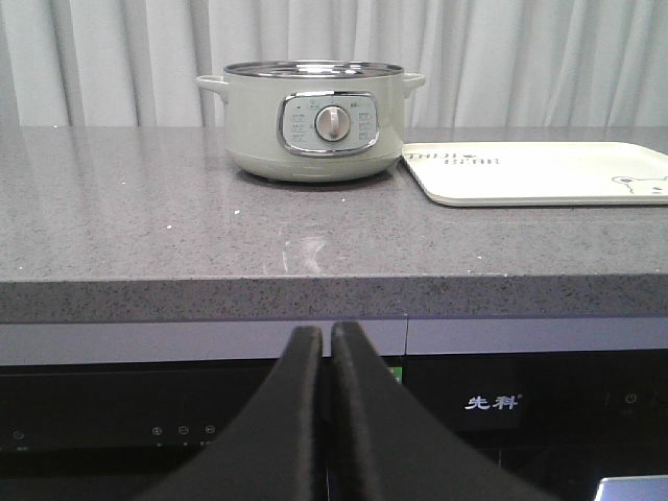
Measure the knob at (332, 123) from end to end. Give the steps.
Real span ≈ 4.0 cm
Endpoints: (332, 105), (332, 141)
Apparent span = 141 - 105 = 36 px
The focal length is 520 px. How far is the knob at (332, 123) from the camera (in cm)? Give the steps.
Distance = focal length · real span / apparent span = 520 · 4.0 / 36 = 57.8 cm
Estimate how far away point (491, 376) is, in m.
0.484
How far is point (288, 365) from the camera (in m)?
0.095
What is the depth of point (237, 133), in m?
0.642
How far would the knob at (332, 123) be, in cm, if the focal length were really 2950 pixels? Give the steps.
Distance = focal length · real span / apparent span = 2950 · 4.0 / 36 = 327.8 cm
